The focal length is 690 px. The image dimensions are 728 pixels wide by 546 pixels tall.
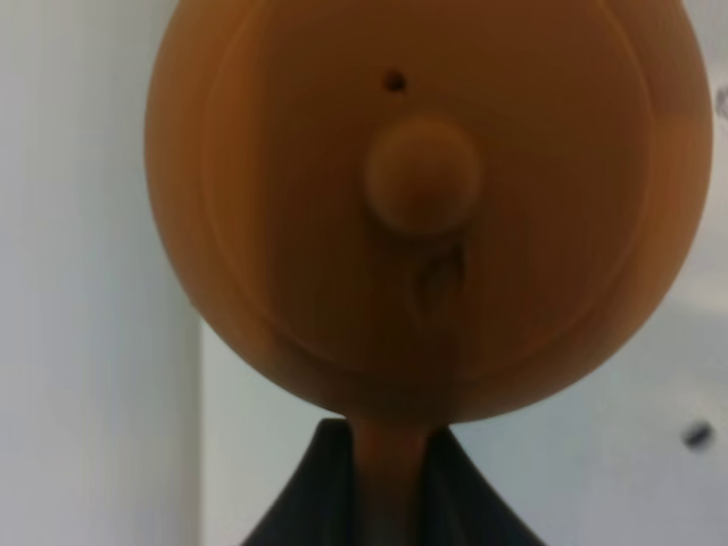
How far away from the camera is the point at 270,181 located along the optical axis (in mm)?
86

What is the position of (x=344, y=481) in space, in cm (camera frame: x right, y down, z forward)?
(-0.4, 2.9, 9.8)

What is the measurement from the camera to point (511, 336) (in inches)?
3.61

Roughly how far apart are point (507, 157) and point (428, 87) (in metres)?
0.013

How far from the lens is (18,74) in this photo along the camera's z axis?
0.313 meters

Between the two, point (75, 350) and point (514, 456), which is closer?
point (514, 456)

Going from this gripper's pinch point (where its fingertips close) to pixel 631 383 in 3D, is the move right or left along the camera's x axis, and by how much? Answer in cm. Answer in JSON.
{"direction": "right", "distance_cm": 7.4}

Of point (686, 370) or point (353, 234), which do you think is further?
point (686, 370)

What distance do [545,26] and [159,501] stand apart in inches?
12.65

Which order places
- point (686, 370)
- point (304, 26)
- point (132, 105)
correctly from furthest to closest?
point (132, 105) → point (686, 370) → point (304, 26)

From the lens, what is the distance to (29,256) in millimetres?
342

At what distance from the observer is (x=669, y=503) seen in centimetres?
20.6

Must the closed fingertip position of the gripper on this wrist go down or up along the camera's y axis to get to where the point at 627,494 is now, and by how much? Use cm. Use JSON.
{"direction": "down", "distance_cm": 3.6}

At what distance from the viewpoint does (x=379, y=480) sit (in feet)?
0.319

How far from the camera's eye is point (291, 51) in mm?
82

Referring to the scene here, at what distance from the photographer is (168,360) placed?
0.323 metres

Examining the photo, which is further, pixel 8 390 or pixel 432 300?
pixel 8 390

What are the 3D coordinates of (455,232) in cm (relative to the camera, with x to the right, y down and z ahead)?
(1.1, -0.6, 8.6)

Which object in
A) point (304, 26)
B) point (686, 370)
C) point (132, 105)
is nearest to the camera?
point (304, 26)

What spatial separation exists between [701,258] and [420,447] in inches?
4.85

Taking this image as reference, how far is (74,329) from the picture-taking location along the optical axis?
1.130 feet

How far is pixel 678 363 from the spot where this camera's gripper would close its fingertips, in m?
0.113

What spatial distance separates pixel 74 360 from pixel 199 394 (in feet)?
0.260

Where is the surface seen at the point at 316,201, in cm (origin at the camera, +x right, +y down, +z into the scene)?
(-0.7, -0.9, 8.6)

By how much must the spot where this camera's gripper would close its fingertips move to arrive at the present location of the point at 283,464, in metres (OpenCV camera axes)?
(-0.040, 0.048, 0.166)

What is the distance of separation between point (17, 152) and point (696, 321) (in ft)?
0.965
